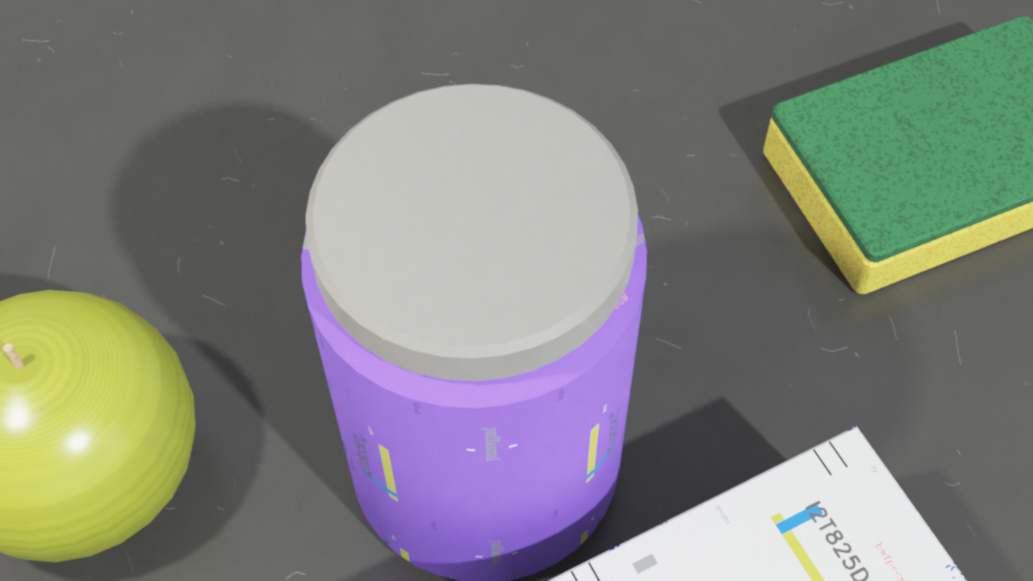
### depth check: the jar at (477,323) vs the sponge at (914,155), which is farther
The sponge.

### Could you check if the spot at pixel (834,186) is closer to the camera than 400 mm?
No.

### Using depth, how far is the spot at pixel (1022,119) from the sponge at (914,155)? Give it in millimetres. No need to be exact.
Roughly 43 mm.

